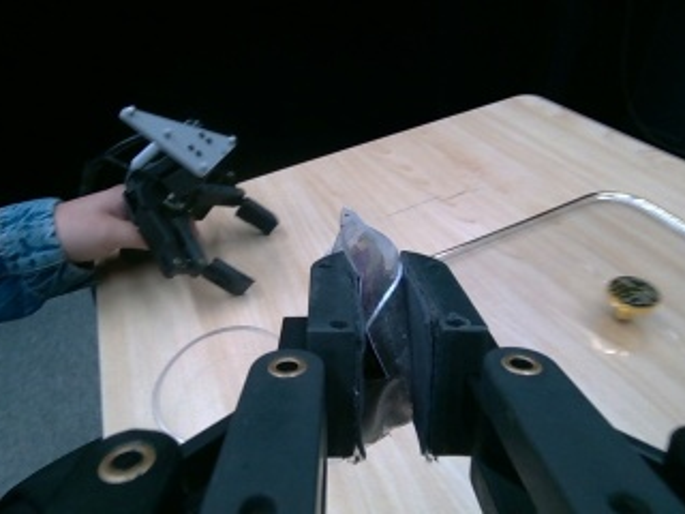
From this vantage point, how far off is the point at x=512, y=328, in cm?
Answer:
~35.2 centimeters
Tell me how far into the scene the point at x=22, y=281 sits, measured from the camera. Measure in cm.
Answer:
~38.2 centimeters
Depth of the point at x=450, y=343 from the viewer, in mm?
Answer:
~77 millimeters
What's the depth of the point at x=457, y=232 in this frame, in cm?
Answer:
~44.3 centimeters
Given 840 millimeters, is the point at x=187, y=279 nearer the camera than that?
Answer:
yes
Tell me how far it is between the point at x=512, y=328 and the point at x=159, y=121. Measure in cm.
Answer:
~31.1 centimeters
